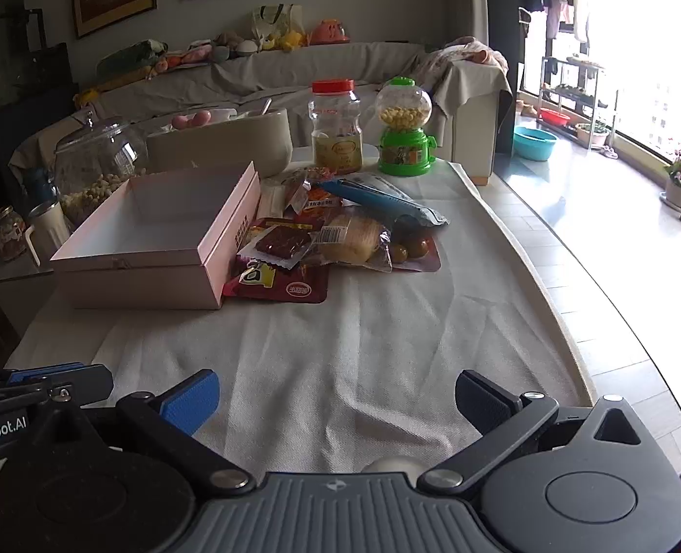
I want to know how far the white cloth at 332,347 is from the camera. (in cm) About 27.7 cm
What's the depth of the spot at pixel 318,16 in this frame? (in cm) About 187.4 cm
From where this photo was taken, how far away is the red-capped jar at 335,128? (in cm) About 52.5 cm
From the camera's viewpoint, is the green candy dispenser at 403,128 closer in than the spot at pixel 477,75? Yes
Please determine how far apart the red-capped jar at 335,128 and the green candy dispenser at 403,128 are. (in cm) About 10.4 cm
I'm wondering how far the spot at pixel 477,75 is from the white cloth at 332,347. (in cm) About 163.5 cm
What depth would a depth sensor at the camera report for the spot at pixel 506,166? (in cm) About 206.8 cm
Is the spot at pixel 503,307 farther from the camera than the spot at pixel 240,20? No
